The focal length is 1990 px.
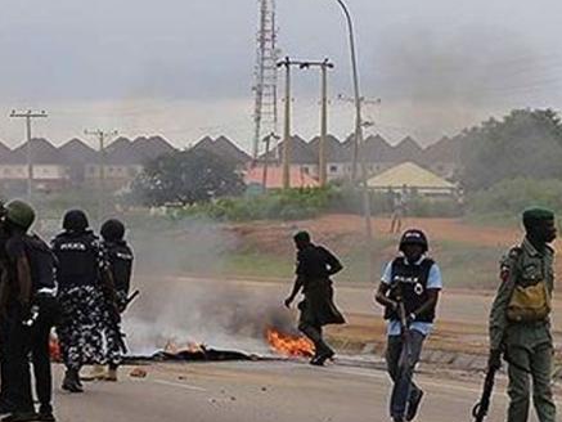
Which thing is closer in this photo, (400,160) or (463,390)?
(463,390)

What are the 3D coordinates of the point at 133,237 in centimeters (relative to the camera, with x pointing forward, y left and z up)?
(4420, 324, -58)

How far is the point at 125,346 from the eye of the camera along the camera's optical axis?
25950 millimetres

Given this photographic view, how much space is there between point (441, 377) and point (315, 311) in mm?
1962

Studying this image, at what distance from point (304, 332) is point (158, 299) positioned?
11.0 metres

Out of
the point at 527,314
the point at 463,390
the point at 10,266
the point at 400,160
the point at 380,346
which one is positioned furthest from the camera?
the point at 400,160

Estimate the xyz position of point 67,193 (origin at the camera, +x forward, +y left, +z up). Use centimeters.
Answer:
(4609, 487, 40)

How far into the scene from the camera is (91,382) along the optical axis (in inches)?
852

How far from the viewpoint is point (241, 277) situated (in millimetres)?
51413

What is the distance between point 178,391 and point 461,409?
3.11 m

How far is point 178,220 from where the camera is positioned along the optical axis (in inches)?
1924

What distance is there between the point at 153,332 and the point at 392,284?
14.9m

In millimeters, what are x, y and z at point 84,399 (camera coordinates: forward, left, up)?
(19654, 1913, -1840)

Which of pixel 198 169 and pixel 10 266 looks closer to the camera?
pixel 10 266

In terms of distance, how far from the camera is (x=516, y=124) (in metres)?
54.3

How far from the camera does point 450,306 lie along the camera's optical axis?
4457 centimetres

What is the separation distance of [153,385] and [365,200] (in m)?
31.0

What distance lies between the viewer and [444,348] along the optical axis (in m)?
30.6

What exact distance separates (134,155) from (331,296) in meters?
26.5

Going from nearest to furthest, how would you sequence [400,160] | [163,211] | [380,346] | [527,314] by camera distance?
[527,314] < [380,346] < [163,211] < [400,160]

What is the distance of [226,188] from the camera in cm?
6470

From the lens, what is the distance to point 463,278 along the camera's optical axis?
54.9 metres

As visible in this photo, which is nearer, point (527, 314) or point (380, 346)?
point (527, 314)
